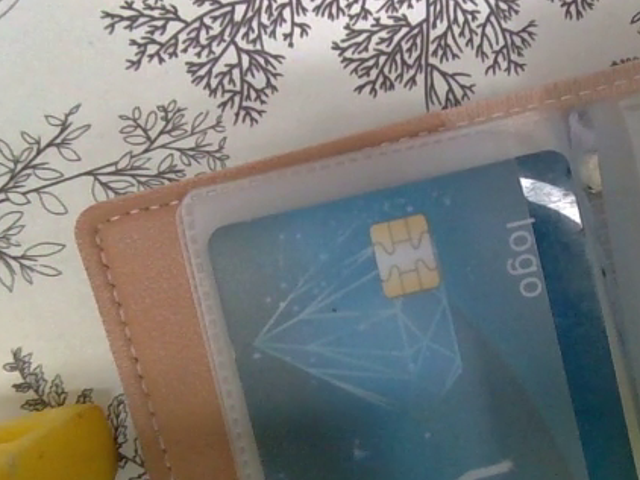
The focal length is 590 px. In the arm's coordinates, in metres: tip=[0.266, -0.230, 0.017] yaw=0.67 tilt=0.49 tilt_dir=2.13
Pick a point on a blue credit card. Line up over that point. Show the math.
Blue credit card: pixel (401, 392)
Going straight down, the gripper lands at: (401, 427)
Gap right in the picture ≈ 0.000 m
Gap up in the picture ≈ 0.008 m
Picture right, in the arm's axes = (cos(yaw), sin(yaw)) = (cos(0.67), sin(0.67)) = (0.784, 0.621)
Picture up, in the arm's axes = (-sin(yaw), cos(yaw)) = (-0.621, 0.784)
Move = gap right * picture right + gap up * picture up = 0.000 * (0.784, 0.621) + 0.008 * (-0.621, 0.784) = (-0.005, 0.006) m
Goal = tip + move = (0.266, -0.230) + (-0.005, 0.006) = (0.261, -0.224) m
Distance to move = sqrt((-0.005)^2 + 0.006^2) = 0.008 m
Lined up already (within 0.02 m)? 0.008 < 0.02, so yes
